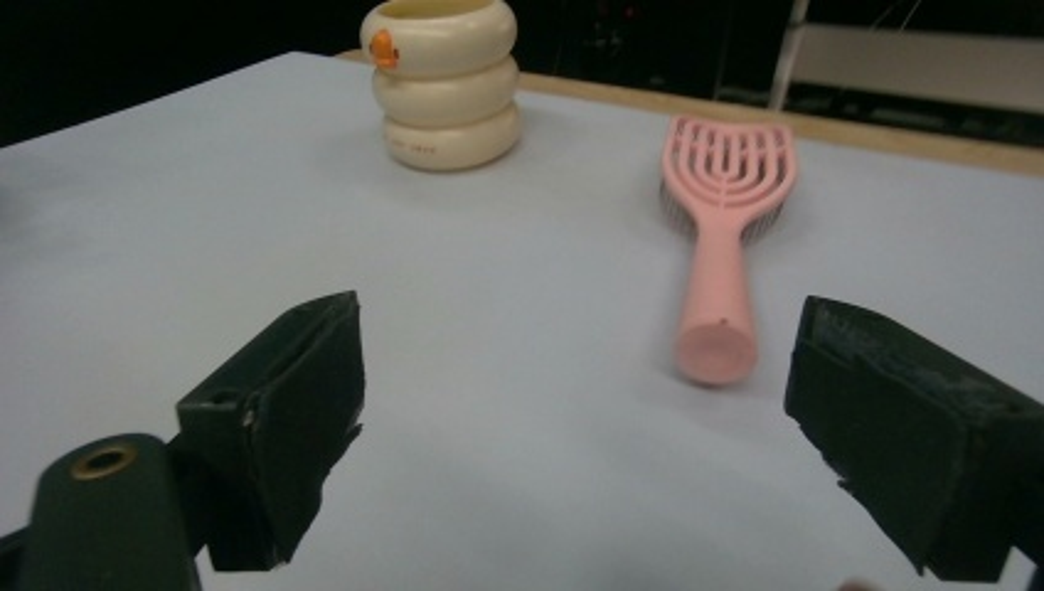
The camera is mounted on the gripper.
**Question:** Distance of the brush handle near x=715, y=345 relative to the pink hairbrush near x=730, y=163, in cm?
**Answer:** The distance is about 14.8 cm.

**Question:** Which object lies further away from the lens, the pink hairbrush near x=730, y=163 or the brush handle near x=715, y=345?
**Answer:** The more distant is the pink hairbrush.

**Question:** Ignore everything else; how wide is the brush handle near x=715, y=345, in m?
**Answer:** Approximately 0.023 m.

